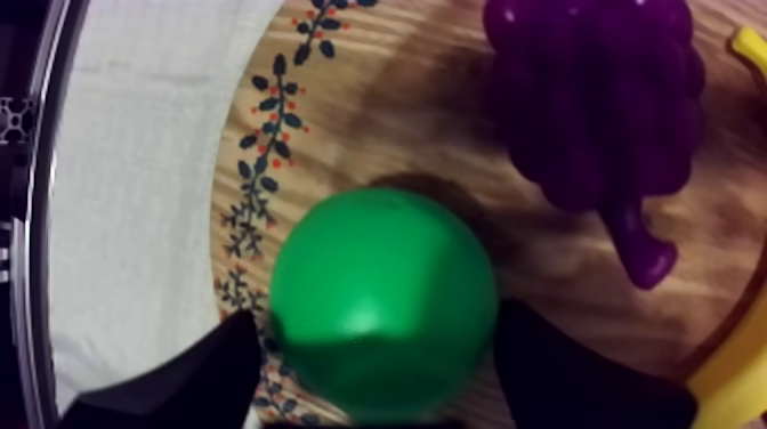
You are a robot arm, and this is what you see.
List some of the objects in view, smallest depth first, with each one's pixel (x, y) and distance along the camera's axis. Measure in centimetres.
- purple toy grapes: [595, 103], 9.3 cm
- yellow toy banana: [729, 389], 10.4 cm
- round wooden board: [385, 92], 14.6 cm

